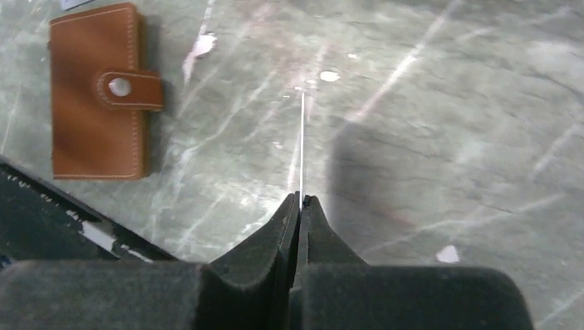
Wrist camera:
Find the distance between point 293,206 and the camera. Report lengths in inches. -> 4.9
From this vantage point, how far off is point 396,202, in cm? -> 17.9
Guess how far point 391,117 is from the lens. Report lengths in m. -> 0.178
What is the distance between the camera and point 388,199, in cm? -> 18.1
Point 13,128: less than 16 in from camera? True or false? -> true
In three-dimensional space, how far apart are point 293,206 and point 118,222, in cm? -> 17.1
